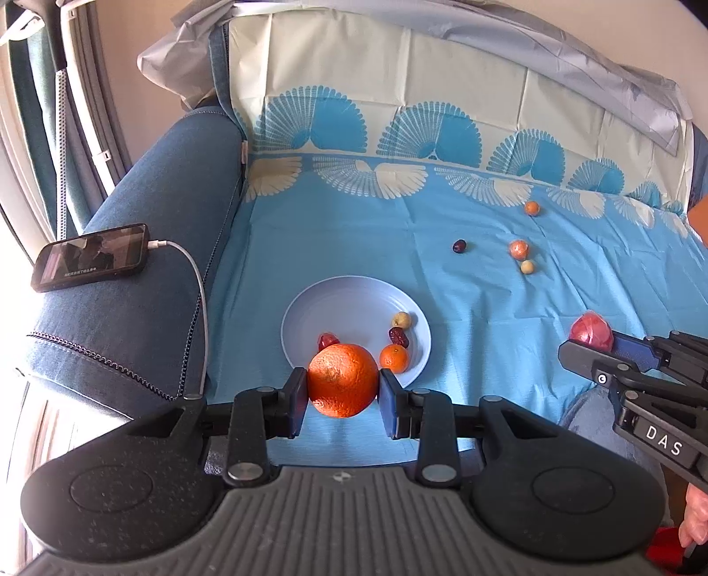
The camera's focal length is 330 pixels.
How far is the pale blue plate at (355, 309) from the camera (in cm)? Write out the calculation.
Physical size ≈ 20.0 cm
Edges: (285, 314), (430, 339)
Apparent size = √((430 - 285)² + (339 - 314)²) = 147 px
Depth = focal length × physical size / apparent size = 330 × 20.0 / 147 = 44.9 cm
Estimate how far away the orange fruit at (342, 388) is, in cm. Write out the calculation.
Physical size ≈ 3.3 cm
Edges: (342, 344), (342, 417)
Apparent size = 417 - 344 = 73 px
Depth = focal length × physical size / apparent size = 330 × 3.3 / 73 = 14.9 cm
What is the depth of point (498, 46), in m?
0.55
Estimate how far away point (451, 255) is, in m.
0.58
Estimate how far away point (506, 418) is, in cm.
8.4
